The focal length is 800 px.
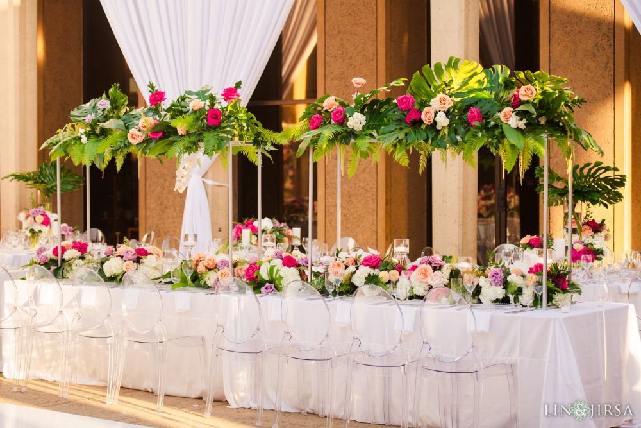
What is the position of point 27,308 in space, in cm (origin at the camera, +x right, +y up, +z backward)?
(-206, -66, -567)

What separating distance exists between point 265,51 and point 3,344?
13.8 ft

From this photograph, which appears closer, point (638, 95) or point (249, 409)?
point (249, 409)

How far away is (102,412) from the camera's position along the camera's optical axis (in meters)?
4.84

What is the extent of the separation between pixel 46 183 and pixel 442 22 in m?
4.59

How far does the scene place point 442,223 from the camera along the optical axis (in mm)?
8211

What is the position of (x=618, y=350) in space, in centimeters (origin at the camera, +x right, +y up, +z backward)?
(167, -76, -449)

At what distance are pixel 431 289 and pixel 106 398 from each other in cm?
224

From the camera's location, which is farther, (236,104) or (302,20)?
(302,20)

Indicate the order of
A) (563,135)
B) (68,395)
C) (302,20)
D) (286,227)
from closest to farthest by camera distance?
(563,135) → (68,395) → (286,227) → (302,20)

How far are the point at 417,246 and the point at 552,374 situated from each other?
5.43m

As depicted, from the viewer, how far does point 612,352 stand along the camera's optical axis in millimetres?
4441

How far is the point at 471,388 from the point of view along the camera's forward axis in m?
4.19

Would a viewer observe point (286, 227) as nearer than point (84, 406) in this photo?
No

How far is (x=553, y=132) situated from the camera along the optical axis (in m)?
4.39

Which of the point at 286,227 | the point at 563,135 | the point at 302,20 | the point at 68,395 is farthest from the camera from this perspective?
the point at 302,20

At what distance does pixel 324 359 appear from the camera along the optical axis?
4469mm

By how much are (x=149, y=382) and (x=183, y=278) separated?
0.72 m

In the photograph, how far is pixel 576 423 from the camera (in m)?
4.01

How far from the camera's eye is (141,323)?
5.07 metres

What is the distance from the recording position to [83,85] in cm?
1158

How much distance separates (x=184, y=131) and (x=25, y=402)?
6.62 ft

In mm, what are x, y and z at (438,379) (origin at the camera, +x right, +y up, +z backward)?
(615, -860, -4184)
